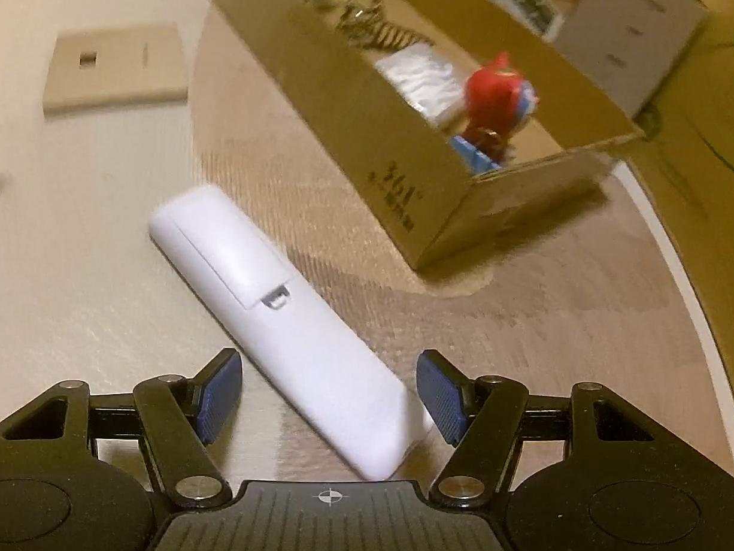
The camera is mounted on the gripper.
- Looking at the white remote, how wide is it? Give it in meters. Just the number.
= 0.036
